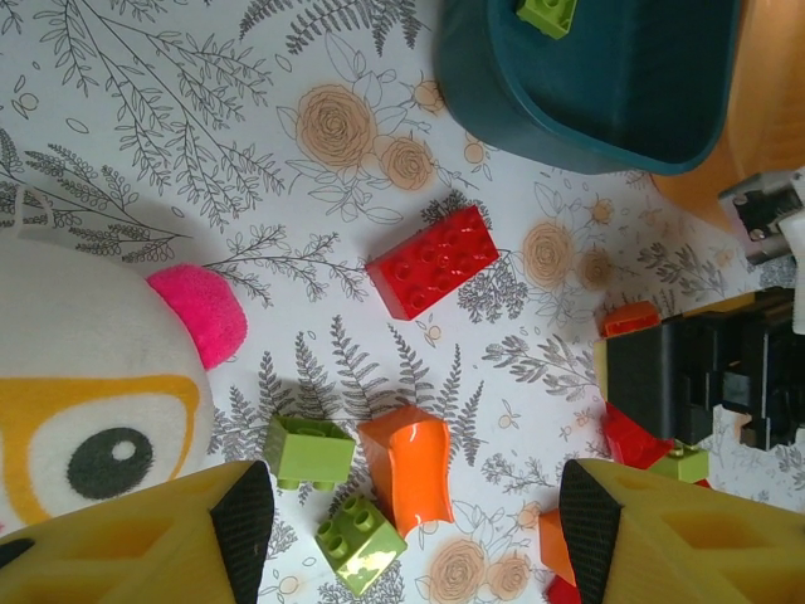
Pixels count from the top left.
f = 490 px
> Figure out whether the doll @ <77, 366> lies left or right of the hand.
left
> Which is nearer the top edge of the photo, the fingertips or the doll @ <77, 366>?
the doll @ <77, 366>
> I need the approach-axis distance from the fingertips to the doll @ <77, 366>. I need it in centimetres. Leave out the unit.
3.9
